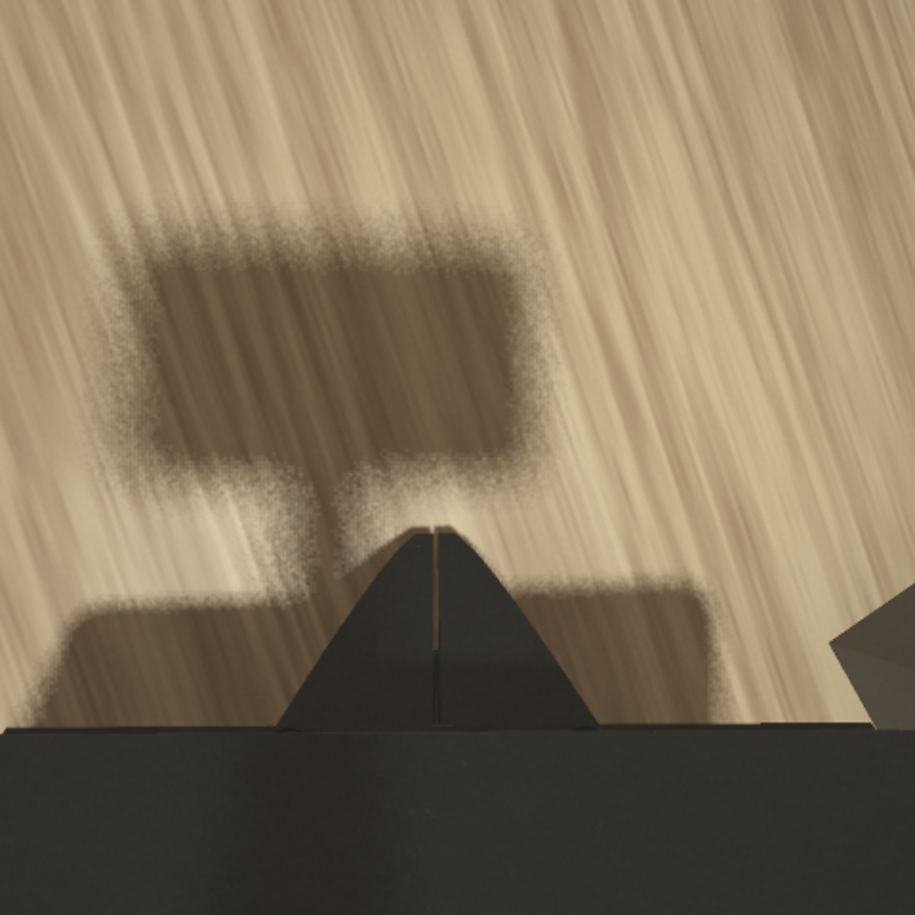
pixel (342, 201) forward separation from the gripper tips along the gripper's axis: 3.7 cm
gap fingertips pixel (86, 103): 11.2 cm
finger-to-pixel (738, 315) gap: 8.6 cm
